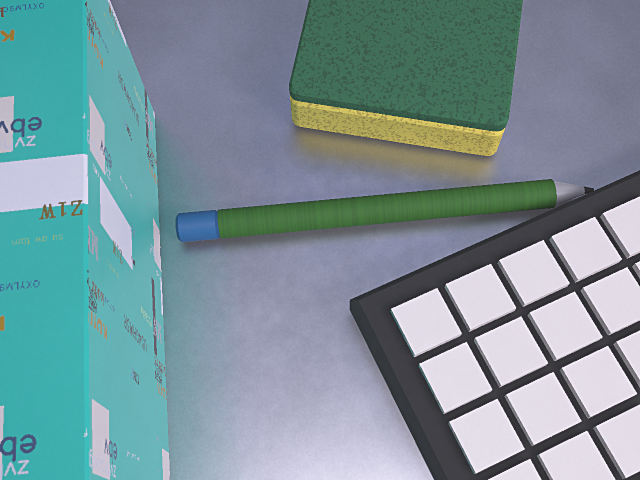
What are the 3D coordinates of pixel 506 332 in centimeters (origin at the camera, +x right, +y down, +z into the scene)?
(5.7, 2.8, 24.8)

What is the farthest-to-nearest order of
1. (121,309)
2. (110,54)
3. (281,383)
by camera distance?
(281,383)
(110,54)
(121,309)

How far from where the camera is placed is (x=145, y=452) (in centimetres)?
21.9

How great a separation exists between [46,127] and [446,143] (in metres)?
0.142

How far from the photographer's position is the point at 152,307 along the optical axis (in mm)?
252

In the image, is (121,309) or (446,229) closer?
(121,309)

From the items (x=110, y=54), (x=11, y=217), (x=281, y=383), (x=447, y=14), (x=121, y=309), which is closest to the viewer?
(x=11, y=217)

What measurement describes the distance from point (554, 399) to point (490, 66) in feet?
0.367

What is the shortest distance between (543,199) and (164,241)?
0.129m

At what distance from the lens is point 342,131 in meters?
0.291

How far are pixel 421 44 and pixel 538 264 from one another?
8.5 cm

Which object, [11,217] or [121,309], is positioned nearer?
[11,217]

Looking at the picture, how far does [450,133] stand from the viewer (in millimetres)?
278

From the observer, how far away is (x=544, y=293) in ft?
0.829

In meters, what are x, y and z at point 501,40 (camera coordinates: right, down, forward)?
(0.062, -0.068, 0.279)

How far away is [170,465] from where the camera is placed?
252 millimetres

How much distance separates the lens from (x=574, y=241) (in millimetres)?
259

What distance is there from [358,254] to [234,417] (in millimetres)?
68

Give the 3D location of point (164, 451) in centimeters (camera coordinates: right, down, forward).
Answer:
(-4.7, 6.4, 24.5)

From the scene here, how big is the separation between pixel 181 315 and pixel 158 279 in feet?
0.046

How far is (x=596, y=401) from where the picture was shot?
0.240 m

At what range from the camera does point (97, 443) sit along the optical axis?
0.567 ft

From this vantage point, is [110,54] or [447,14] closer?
[110,54]
